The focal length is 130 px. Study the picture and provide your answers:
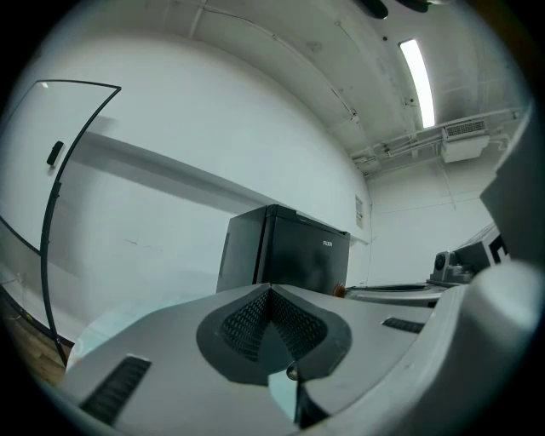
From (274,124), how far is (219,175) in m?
0.768

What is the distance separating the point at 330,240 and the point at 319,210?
91.6 cm

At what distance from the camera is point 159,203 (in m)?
0.615

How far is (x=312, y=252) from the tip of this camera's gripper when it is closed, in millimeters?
250

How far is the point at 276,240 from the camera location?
0.279 metres

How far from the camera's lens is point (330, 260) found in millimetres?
382

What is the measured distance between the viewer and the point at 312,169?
1276mm

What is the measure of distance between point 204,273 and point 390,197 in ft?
10.902

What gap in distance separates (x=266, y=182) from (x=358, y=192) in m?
2.066

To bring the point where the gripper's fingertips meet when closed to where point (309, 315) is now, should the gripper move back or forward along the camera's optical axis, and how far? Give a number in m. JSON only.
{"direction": "back", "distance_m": 0.053}

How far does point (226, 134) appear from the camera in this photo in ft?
2.471

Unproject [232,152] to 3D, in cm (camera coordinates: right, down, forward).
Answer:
(-26.6, -42.7, 76.5)

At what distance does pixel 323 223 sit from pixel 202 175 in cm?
113.4

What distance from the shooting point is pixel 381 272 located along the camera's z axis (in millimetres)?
1900

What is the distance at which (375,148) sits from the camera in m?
1.743

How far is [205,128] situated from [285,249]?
0.878 m

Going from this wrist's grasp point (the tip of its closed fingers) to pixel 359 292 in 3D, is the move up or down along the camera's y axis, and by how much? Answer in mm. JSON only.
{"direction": "down", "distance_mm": 20}

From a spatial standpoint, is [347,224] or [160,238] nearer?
[160,238]

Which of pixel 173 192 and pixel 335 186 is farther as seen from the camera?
pixel 335 186

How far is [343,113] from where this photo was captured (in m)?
1.434

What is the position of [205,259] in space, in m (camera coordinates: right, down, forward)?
(-0.424, 0.259, 0.738)

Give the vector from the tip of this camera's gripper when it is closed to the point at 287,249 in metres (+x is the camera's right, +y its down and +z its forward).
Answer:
(0.026, 0.020, 0.182)

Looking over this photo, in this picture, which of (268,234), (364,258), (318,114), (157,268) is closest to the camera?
(268,234)

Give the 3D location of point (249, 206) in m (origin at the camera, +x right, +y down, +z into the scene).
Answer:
(-0.174, -0.090, 0.962)

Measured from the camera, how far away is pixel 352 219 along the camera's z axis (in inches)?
69.24

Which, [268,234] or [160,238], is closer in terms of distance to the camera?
[268,234]

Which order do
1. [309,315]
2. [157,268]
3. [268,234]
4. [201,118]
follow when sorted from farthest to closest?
[201,118], [157,268], [268,234], [309,315]
